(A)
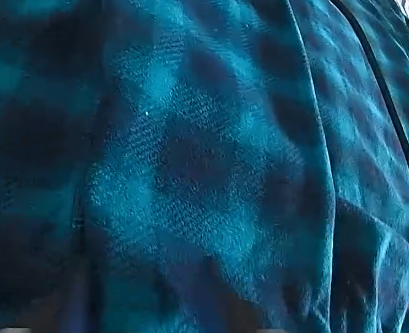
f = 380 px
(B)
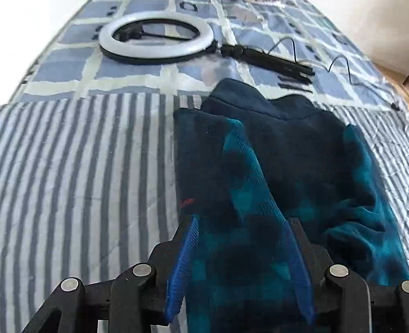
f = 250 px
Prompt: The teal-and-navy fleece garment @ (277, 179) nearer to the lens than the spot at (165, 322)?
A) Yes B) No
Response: B

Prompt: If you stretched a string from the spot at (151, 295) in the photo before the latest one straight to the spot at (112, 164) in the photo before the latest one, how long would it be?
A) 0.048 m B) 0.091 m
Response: A

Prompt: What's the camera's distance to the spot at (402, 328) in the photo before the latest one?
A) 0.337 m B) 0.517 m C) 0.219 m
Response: C

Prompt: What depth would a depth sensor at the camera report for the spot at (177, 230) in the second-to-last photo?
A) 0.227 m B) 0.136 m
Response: B

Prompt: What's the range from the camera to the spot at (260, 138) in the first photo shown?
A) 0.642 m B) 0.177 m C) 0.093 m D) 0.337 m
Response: B

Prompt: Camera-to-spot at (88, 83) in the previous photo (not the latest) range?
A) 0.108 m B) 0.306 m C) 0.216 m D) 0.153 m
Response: D

